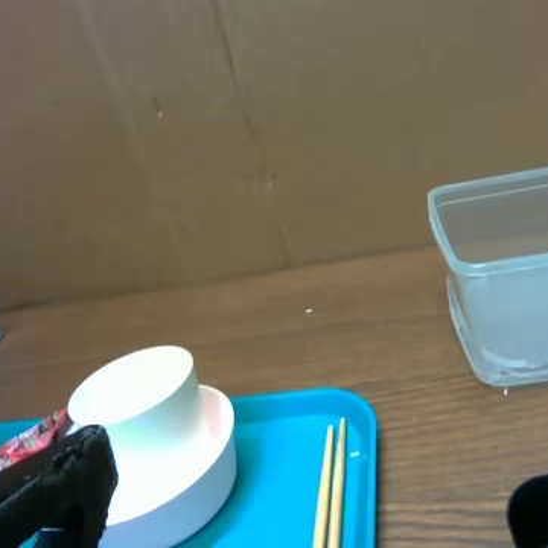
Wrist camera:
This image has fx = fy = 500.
In the gripper's forward direction, the gap from the tips to the chopstick near x=329, y=436 measures 8.0 inches.
The left-right offset of the chopstick near x=329, y=436 with respect to the end effector is 0.6 inches to the left.
